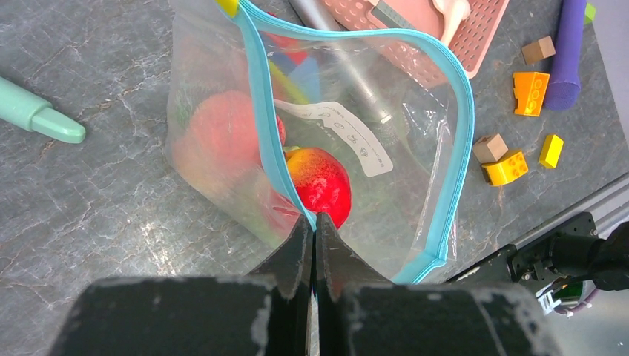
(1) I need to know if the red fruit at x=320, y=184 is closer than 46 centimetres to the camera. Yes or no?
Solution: yes
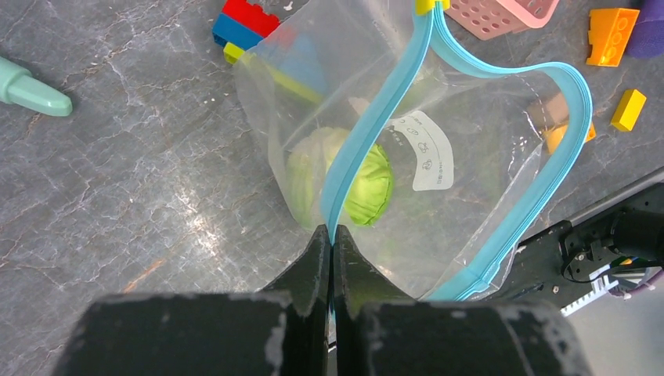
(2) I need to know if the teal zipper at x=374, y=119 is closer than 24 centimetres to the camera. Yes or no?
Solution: yes
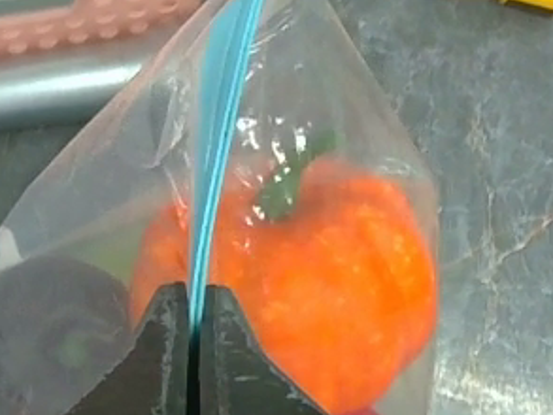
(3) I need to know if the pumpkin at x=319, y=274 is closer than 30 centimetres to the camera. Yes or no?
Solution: yes
